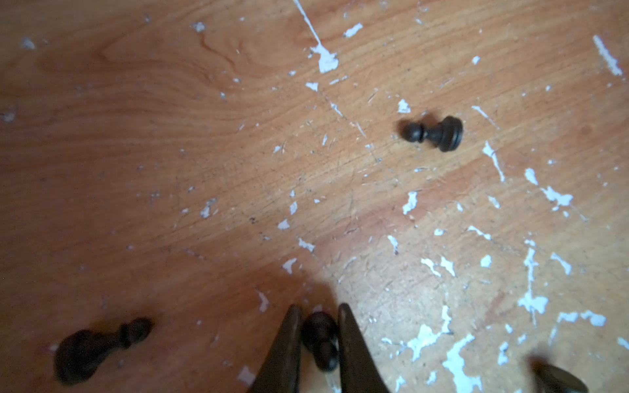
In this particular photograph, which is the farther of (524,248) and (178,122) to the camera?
(524,248)

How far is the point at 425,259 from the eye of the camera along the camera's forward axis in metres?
0.107

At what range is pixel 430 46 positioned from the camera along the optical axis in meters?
0.114

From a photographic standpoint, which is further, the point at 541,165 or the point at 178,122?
the point at 541,165

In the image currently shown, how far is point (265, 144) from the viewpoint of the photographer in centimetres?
9.9

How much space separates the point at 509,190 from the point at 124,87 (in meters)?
0.187

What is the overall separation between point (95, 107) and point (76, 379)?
93mm

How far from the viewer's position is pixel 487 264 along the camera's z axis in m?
0.112

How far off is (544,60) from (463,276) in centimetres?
12.4

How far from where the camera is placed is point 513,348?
112 mm

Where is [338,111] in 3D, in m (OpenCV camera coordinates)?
(0.010, -0.035, 0.105)

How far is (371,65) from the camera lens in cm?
10.9

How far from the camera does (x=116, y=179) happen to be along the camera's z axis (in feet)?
0.292

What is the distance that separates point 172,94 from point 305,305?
0.103 meters

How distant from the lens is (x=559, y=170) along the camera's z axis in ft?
0.401

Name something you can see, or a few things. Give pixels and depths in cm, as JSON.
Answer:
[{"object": "black pawn", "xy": [319, 338], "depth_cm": 8.8}]

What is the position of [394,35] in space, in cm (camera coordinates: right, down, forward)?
(3.8, -7.3, 11.1)
